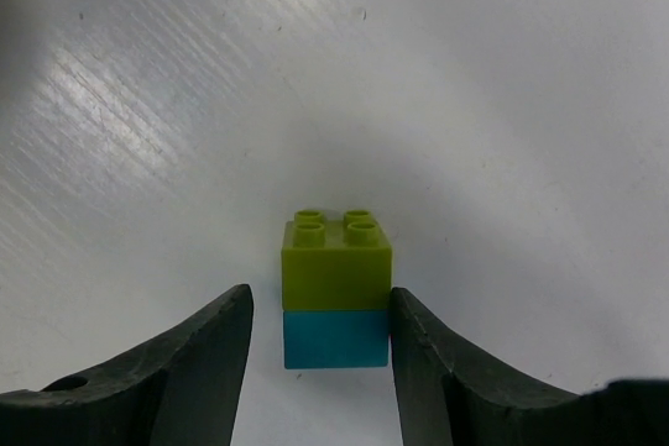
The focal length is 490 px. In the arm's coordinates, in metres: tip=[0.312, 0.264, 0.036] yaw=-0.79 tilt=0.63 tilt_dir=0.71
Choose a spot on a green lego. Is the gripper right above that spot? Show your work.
Green lego: pixel (335, 258)
Going straight down, the gripper lands at: (318, 297)
Error right in the image ≈ 0.006 m
Error up in the image ≈ 0.016 m
Image right, in the arm's axes = (cos(yaw), sin(yaw)) = (cos(-0.79), sin(-0.79)) = (0.704, -0.710)
Image up, in the arm's axes = (-sin(yaw), cos(yaw)) = (0.710, 0.704)
Move = error right * image right + error up * image up = 0.006 * (0.704, -0.710) + 0.016 * (0.710, 0.704) = (0.016, 0.007) m
Goal = tip + move = (0.312, 0.264) + (0.016, 0.007) = (0.328, 0.271) m
Length of the move = sqrt(0.016^2 + 0.007^2) = 0.017 m
Lined up (within 0.02 m)? 0.017 < 0.02, so yes
